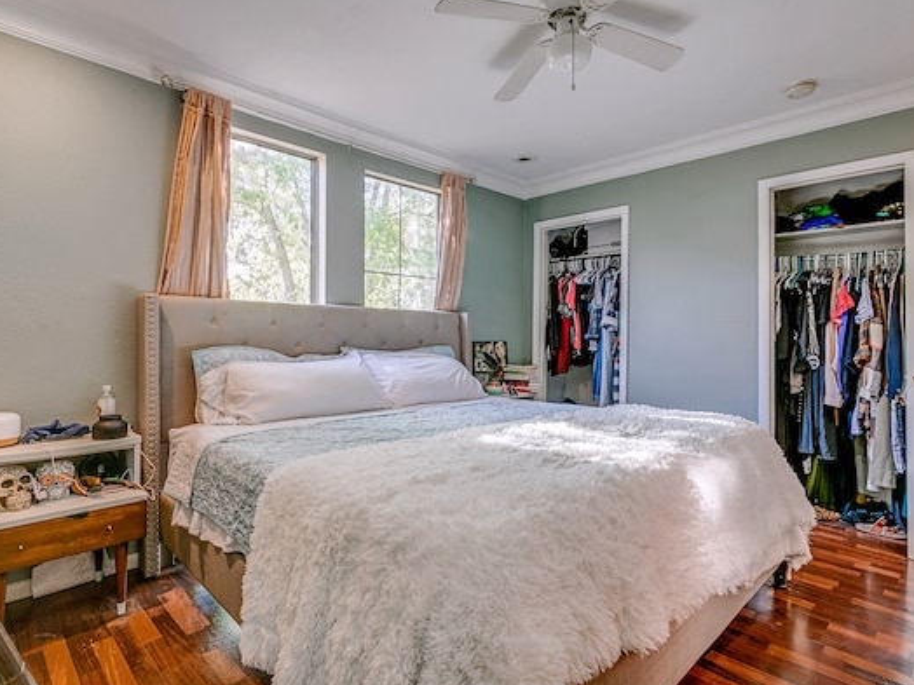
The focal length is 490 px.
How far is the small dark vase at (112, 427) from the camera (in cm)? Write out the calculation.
Endpoints: (91, 428), (128, 425)
Physical span ~ 16.0 cm
Span in pixels = sqrt((128 - 91)**2 + (428 - 425)**2) = 37 px
Depth = focal length * physical span / span in pixels = 490 * 16.0 / 37 = 211.9 cm
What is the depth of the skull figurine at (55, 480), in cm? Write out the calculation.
Endpoints: (34, 476), (75, 476)
Physical span ~ 17.0 cm
Span in pixels = 75 - 34 = 41 px
Depth = focal length * physical span / span in pixels = 490 * 17.0 / 41 = 203.2 cm
